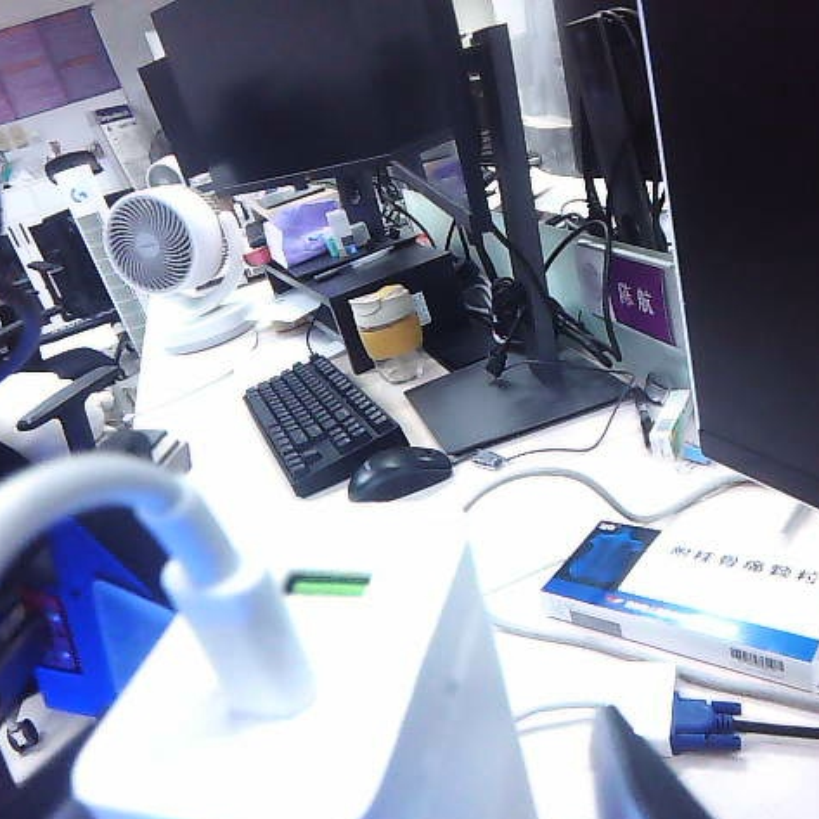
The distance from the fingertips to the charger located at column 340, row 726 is 2 cm.
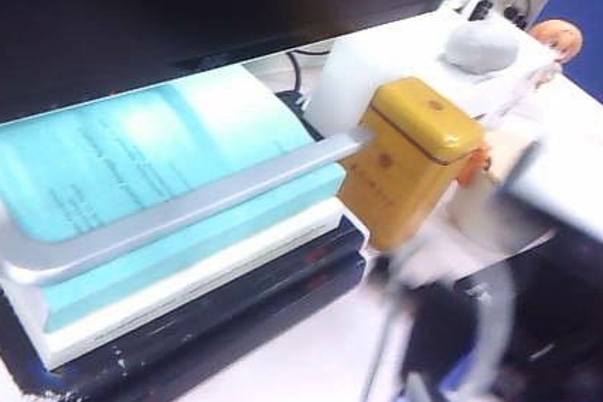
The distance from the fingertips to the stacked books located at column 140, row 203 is 32 cm.
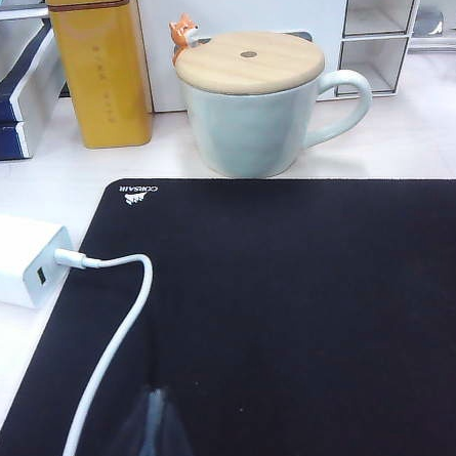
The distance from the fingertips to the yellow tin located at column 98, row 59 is 31 cm.
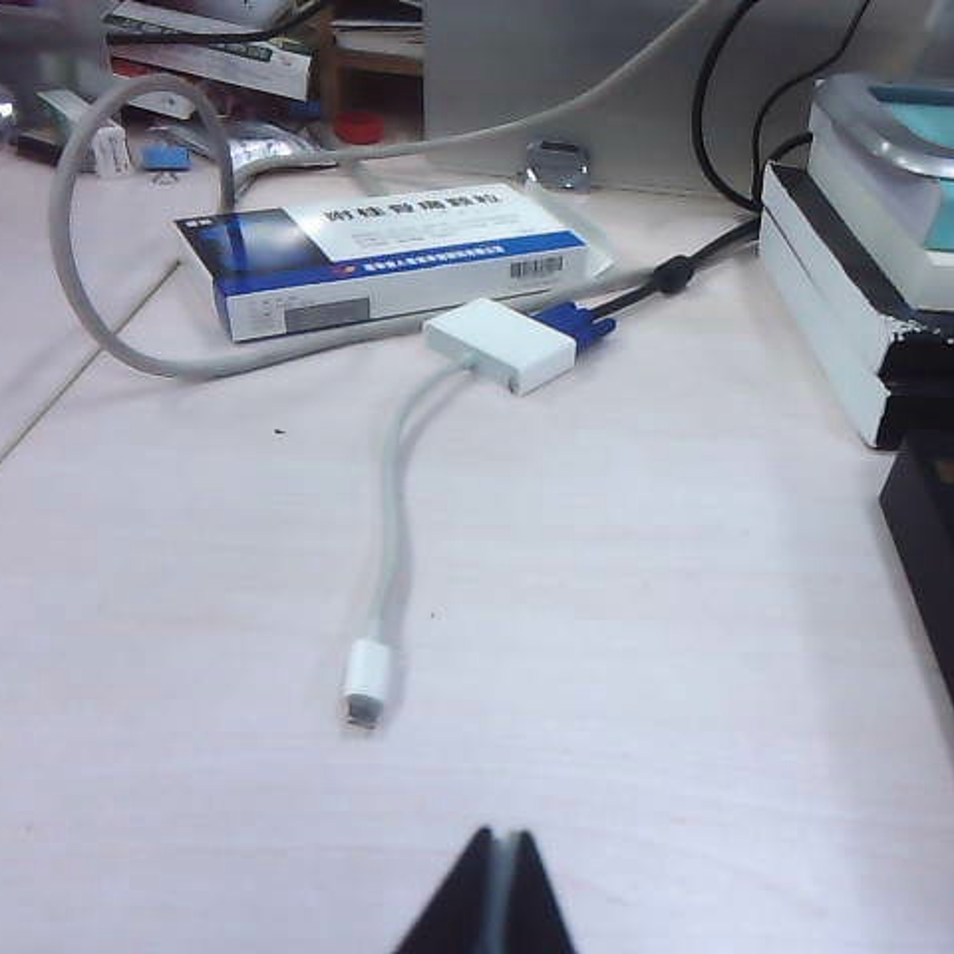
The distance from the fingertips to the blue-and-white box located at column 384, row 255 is 39 cm.
